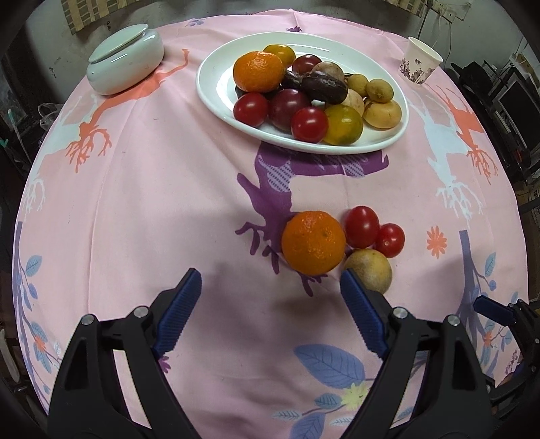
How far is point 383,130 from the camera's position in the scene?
7.50 inches

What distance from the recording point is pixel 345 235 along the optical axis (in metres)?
0.154

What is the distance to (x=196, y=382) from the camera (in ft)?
0.388

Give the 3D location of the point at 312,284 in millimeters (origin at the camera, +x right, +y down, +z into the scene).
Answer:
(33, 53, 152)

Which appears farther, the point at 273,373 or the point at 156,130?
the point at 156,130

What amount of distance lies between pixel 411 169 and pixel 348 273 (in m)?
0.168

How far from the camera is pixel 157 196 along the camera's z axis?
166mm

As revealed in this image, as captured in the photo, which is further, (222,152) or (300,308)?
(222,152)

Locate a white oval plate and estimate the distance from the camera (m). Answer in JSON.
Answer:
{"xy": [215, 81], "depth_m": 0.200}

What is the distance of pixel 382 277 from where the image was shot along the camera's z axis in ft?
0.421

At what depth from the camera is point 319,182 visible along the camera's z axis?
7.01 inches

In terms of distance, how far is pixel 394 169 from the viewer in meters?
0.190

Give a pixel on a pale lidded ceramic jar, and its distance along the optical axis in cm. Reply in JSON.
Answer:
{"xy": [125, 64], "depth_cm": 18.0}

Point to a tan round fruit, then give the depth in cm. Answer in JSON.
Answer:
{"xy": [370, 274], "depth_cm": 12.9}

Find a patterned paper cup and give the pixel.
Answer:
[421,60]

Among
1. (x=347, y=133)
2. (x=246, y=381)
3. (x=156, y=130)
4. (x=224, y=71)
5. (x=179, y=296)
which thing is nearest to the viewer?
(x=179, y=296)

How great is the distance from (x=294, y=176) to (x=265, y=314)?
0.381 feet

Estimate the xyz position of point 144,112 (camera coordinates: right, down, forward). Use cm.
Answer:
(-15.5, -12.6, 19.9)

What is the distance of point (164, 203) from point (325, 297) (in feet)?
0.509

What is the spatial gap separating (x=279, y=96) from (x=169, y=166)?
0.119 m

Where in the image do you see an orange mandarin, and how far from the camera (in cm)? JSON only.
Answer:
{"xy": [313, 241], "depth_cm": 12.8}

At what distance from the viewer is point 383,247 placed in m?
0.143
